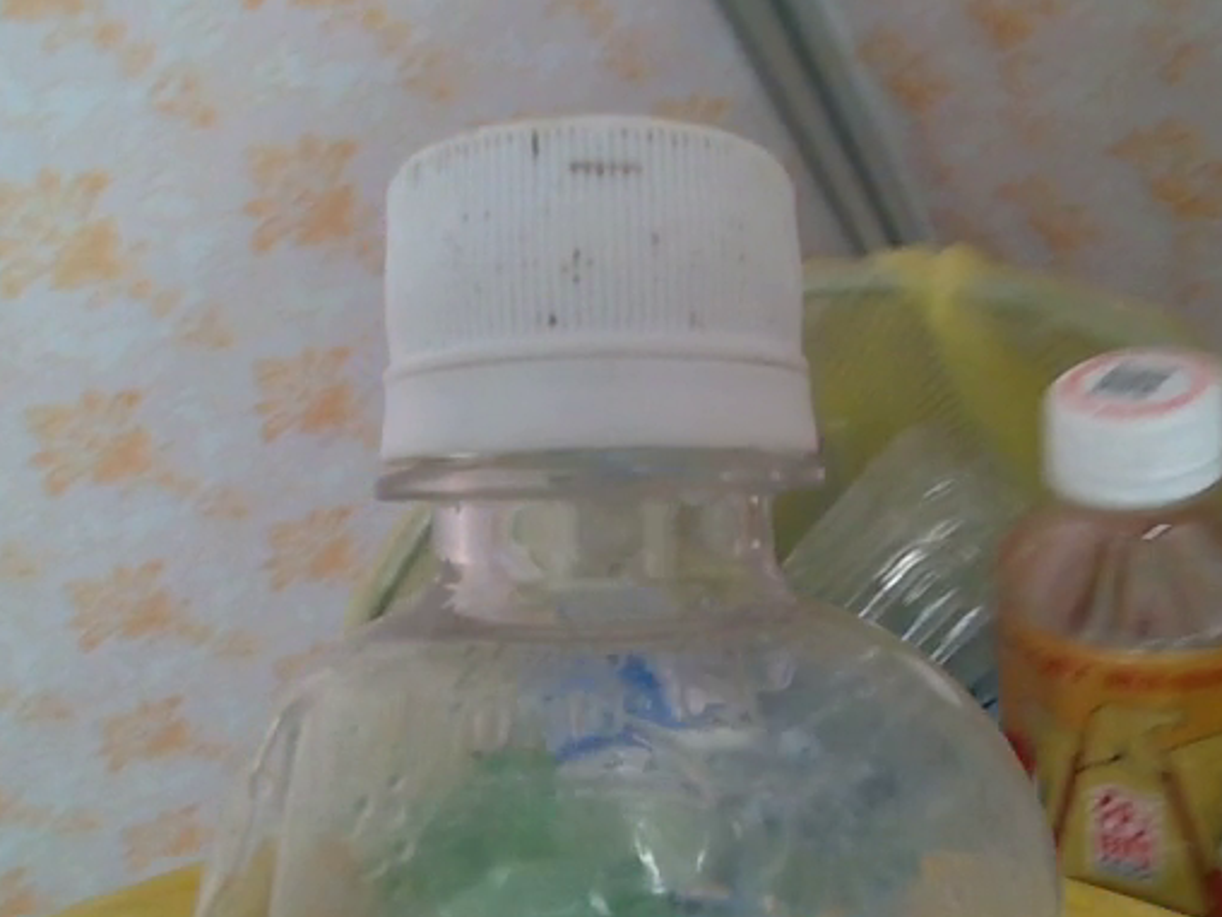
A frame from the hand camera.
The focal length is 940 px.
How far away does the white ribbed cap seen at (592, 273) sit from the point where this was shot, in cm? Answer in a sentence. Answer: The distance between the lens and the white ribbed cap seen at (592, 273) is 7.4 cm.
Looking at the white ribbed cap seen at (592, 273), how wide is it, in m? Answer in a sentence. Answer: The span of the white ribbed cap seen at (592, 273) from edge to edge is 0.026 m.
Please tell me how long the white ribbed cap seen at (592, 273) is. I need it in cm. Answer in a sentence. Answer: In real life, the white ribbed cap seen at (592, 273) is about 3.6 cm long.
